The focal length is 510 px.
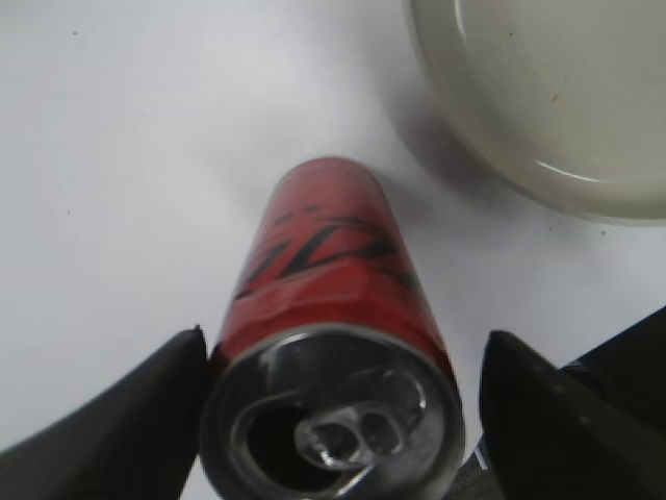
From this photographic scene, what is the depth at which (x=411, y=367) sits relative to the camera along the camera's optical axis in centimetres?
9.8

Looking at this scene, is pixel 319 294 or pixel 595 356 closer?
pixel 319 294

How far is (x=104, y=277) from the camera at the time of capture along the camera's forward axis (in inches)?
10.10

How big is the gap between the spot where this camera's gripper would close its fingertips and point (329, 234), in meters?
0.035

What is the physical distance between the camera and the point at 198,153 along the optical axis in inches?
9.11

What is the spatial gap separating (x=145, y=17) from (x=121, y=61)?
2.2cm

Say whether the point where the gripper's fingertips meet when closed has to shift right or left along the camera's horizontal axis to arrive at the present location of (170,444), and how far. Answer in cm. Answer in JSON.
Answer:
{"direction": "left", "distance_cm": 3.3}

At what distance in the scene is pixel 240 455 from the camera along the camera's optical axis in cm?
10.2

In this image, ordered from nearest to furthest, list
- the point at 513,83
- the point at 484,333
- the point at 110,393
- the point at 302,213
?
the point at 110,393
the point at 302,213
the point at 513,83
the point at 484,333

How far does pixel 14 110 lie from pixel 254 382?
0.201m

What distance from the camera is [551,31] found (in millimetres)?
203

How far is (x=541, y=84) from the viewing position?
21.0 centimetres

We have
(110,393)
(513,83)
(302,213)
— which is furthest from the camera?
(513,83)

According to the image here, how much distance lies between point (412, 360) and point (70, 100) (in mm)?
201

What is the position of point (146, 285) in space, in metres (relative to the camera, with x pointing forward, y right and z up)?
(0.257, -0.095, -0.026)

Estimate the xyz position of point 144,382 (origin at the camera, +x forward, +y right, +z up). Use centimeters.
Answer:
(9.2, -3.4, -2.6)

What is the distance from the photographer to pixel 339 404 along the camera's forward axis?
3.78 inches

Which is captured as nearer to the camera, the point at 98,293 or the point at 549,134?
the point at 549,134

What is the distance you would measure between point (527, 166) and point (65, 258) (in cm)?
22.1

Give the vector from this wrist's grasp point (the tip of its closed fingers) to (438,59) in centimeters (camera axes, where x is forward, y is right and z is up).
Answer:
(7.6, 3.7, 9.9)

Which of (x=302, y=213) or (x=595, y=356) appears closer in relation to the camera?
(x=302, y=213)

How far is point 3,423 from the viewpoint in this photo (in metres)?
0.294

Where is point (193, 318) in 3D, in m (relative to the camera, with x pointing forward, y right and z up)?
(0.263, -0.073, -0.043)

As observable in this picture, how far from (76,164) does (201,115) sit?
64mm

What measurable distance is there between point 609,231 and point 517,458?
0.169 m

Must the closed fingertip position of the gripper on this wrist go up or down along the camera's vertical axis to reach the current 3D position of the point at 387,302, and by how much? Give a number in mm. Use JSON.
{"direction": "up", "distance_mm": 18}

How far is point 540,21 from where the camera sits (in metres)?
0.202
